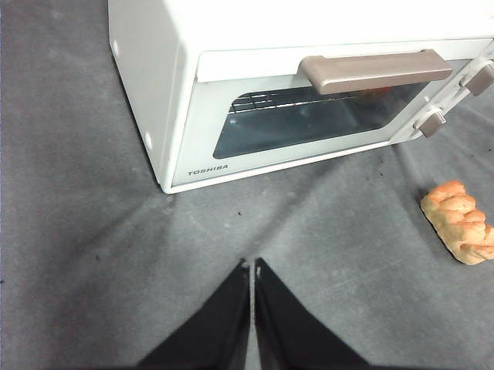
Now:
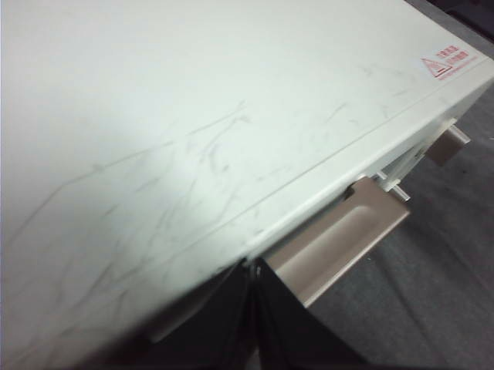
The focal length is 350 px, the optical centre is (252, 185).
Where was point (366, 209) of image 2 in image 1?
[429, 59]
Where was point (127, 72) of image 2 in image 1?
out of view
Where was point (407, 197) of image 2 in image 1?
[443, 123]
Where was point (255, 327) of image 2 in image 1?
on the gripper
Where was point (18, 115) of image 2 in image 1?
out of view
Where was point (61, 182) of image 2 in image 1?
out of view
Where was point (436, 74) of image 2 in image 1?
[488, 17]
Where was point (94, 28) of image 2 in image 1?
out of view
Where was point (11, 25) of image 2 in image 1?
out of view
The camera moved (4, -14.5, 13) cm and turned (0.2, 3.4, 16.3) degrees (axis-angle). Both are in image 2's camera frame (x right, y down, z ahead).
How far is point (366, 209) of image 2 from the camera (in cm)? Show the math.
In image 1: (429, 59)
Lens distortion: small
With the camera's turn undone = (429, 59) rotated by (-0.2, -3.4, -16.3) degrees = (363, 23)
Shift in y = 23 - 209 = -186 px
Pixels from centre = 23 - 185 = -162 px
Depth = (focal length * move down - pixels from centre * move ahead) / shift = (350 * (-14.5) - (-162) * 13) / (-186) = (-5075 - (-2106)) / (-186) = -2969 / (-186) = 16.0 cm
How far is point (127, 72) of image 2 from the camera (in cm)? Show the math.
In image 1: out of view, so can't triangulate
Depth by eye ~ 15.9 cm
